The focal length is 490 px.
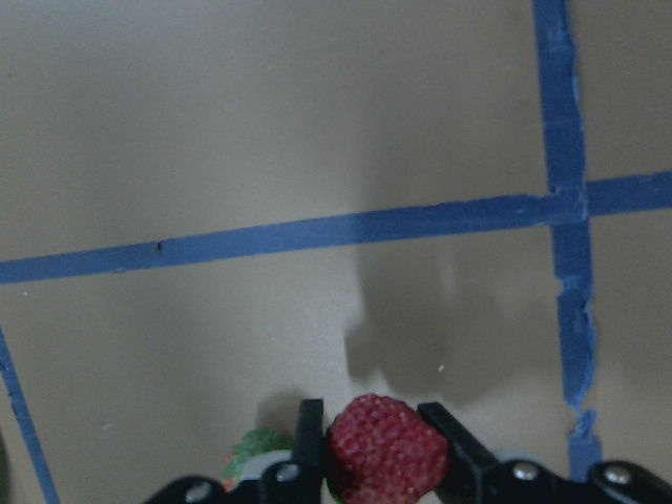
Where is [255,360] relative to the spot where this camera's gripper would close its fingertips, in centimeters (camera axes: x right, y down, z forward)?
(-4.2, -1.9, 1.8)

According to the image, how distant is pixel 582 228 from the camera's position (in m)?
0.134

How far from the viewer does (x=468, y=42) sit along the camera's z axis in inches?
5.17

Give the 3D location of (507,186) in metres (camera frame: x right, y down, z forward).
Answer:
(0.048, -0.019, 0.137)

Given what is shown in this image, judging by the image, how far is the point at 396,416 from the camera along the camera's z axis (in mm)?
130

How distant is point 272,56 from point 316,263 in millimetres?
66

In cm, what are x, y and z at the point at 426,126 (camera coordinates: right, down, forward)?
(2.6, -3.7, 14.0)

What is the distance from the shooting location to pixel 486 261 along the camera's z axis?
0.144 m

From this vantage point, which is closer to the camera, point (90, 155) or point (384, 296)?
point (384, 296)

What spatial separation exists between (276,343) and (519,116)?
10.8 cm

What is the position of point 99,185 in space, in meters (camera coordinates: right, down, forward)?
(-0.088, -0.025, 0.180)

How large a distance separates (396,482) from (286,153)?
100 mm

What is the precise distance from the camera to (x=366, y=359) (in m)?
0.164

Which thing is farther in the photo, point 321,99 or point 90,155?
point 90,155

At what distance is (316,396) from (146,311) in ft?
0.241

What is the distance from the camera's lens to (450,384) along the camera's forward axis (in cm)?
15.7

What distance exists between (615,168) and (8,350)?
248 millimetres

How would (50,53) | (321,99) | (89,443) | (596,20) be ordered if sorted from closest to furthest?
(596,20) → (321,99) → (50,53) → (89,443)

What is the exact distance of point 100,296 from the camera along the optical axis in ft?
0.634

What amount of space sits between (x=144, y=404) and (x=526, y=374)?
14.9 cm

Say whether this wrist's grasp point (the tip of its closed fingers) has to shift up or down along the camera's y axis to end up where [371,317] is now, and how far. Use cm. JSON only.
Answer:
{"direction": "up", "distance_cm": 3.7}

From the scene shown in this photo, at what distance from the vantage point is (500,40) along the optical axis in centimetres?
12.9

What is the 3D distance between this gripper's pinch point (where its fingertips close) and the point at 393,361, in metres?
0.023

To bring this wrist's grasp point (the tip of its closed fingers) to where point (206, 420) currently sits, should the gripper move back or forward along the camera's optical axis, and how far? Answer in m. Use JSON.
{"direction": "forward", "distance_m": 0.032}

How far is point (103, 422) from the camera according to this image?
211 millimetres

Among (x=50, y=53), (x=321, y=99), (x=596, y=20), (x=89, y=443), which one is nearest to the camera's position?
(x=596, y=20)
